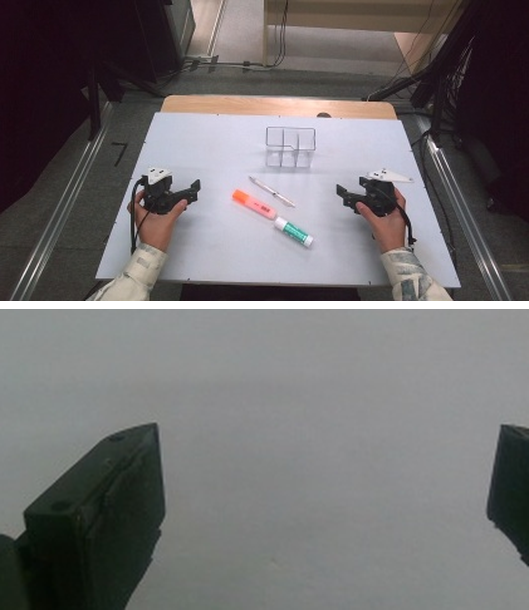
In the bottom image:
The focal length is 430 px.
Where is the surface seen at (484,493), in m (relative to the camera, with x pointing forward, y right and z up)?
(0.157, 0.082, -0.013)

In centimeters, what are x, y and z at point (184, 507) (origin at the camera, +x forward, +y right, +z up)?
(14.2, -2.6, -1.5)

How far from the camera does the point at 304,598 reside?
0.426 feet

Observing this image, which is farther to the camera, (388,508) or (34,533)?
(388,508)

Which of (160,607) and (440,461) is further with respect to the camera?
(440,461)

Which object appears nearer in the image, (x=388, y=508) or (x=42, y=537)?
(x=42, y=537)

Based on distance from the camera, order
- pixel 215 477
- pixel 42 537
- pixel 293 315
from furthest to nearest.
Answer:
pixel 293 315, pixel 215 477, pixel 42 537

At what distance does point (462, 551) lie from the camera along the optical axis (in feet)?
0.47

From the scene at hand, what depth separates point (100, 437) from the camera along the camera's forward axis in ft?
0.50

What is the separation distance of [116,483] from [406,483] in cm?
11.2

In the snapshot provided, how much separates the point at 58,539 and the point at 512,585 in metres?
0.14

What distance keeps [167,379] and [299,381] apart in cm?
5.2

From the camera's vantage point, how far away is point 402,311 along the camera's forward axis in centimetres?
20.9

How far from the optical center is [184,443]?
0.15m

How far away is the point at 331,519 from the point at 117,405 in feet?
0.28

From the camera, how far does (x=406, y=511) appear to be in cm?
15.0

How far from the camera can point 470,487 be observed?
0.16 m

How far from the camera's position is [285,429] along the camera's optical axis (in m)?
0.16

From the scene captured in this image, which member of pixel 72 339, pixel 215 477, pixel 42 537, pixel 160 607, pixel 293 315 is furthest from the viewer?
pixel 293 315

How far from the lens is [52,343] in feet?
0.56

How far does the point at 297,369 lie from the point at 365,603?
0.10 meters

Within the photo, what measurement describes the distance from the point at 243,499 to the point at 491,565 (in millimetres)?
86

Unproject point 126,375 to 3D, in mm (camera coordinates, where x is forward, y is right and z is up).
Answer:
(167, -53, 32)
